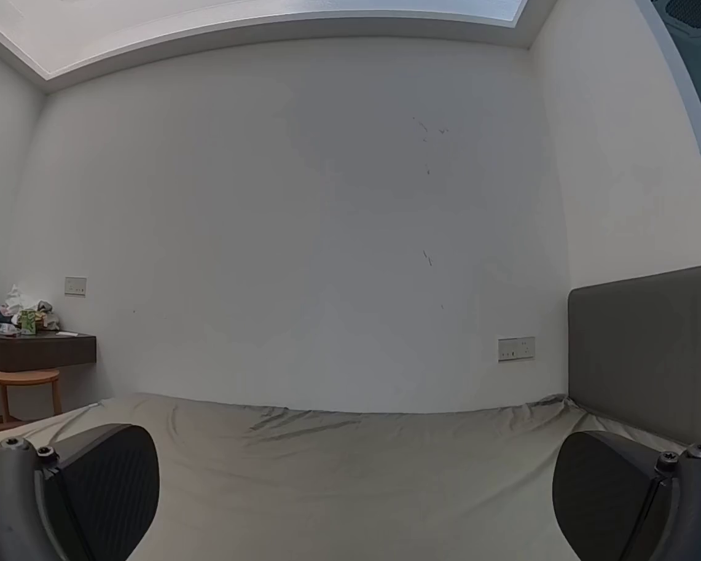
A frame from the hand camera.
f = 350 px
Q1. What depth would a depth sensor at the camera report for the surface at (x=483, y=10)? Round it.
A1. 1.5m or so.

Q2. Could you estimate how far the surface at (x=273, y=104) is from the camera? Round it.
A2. About 1.6m.

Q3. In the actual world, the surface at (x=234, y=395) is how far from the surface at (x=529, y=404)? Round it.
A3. About 1.3m apart.

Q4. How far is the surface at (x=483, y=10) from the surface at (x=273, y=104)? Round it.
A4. About 1.3m.

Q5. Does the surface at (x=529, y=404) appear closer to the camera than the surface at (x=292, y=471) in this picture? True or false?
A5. False

